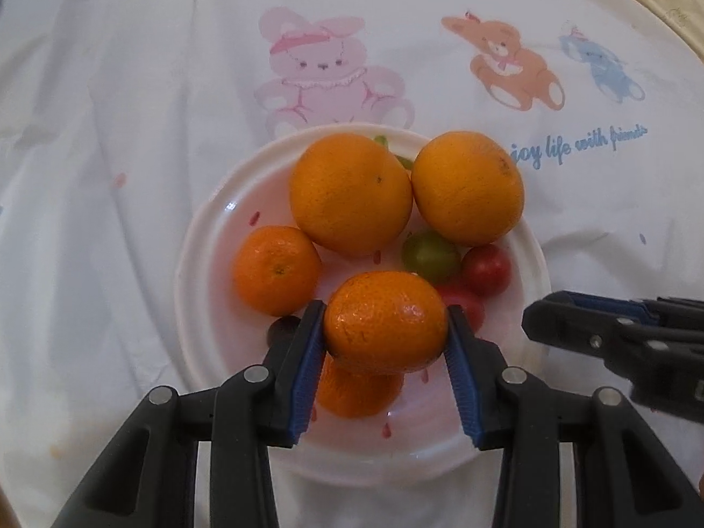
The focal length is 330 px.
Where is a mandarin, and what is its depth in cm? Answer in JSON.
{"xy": [386, 322], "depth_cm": 9.7}
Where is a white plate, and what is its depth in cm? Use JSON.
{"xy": [440, 426], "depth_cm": 14.1}
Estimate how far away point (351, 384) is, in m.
0.126
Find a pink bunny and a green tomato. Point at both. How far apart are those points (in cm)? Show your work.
Pink bunny: at (323, 69), depth ≈ 22.7 cm
Green tomato: at (428, 255), depth ≈ 17.2 cm
Gap in the image plane ≈ 15.0 cm
Depth gap = 22.7 − 17.2 = 5.5 cm
Straight-line distance = √(gap in the image plane² + depth gap²) = √(15.0² + 5.5²) = 16.0 cm
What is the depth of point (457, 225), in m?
0.156
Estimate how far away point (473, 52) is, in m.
0.259
